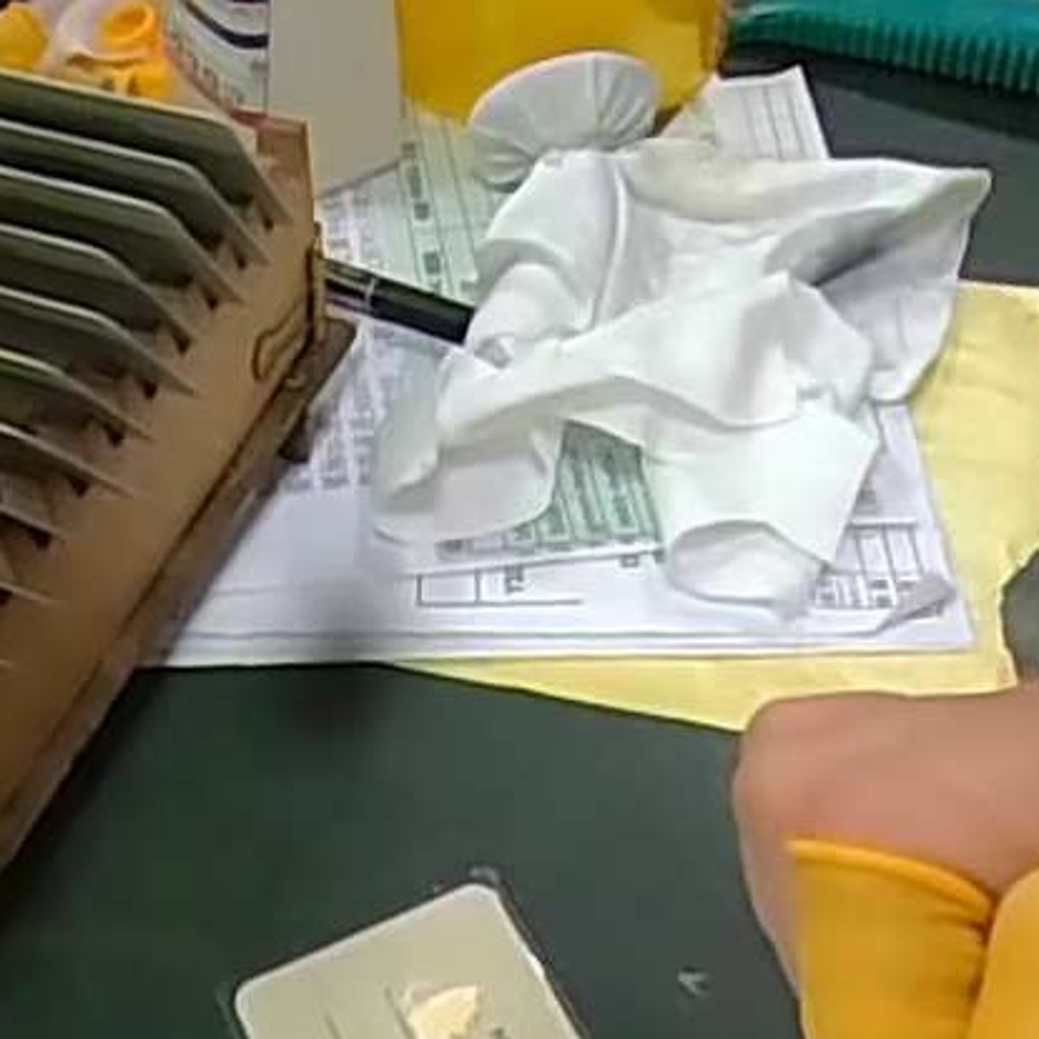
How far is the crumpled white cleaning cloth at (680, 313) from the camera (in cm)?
40.3
